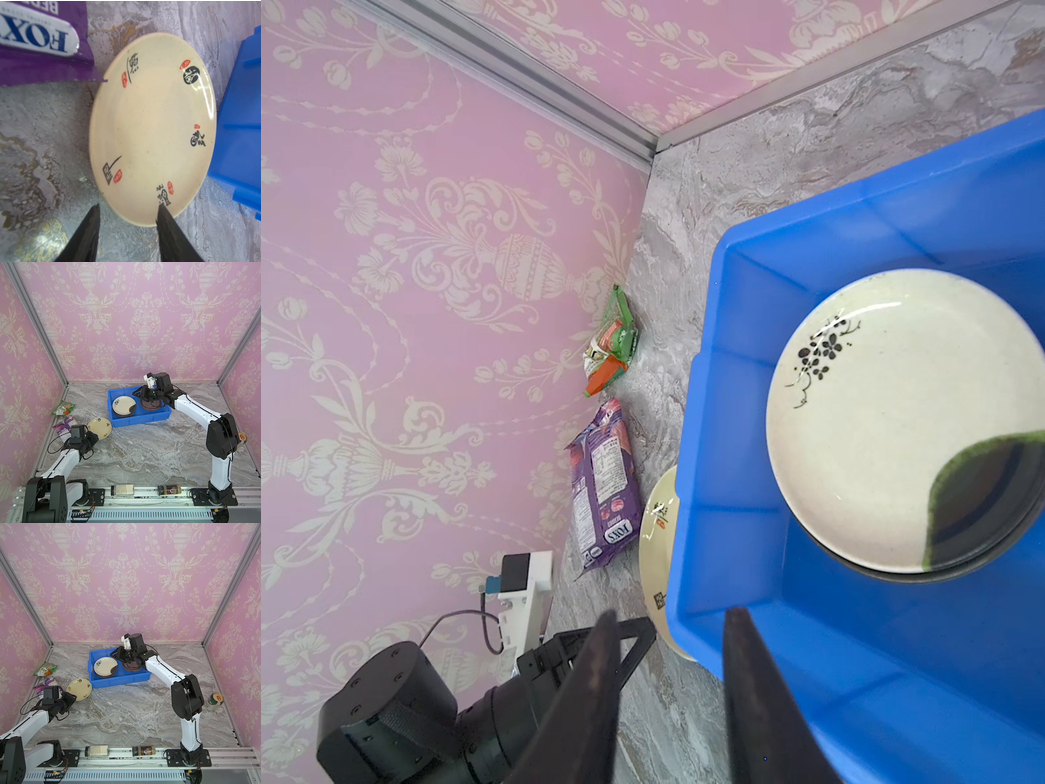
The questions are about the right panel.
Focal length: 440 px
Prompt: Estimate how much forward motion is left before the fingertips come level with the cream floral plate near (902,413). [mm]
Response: 153mm

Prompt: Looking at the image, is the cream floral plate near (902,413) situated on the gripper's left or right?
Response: right

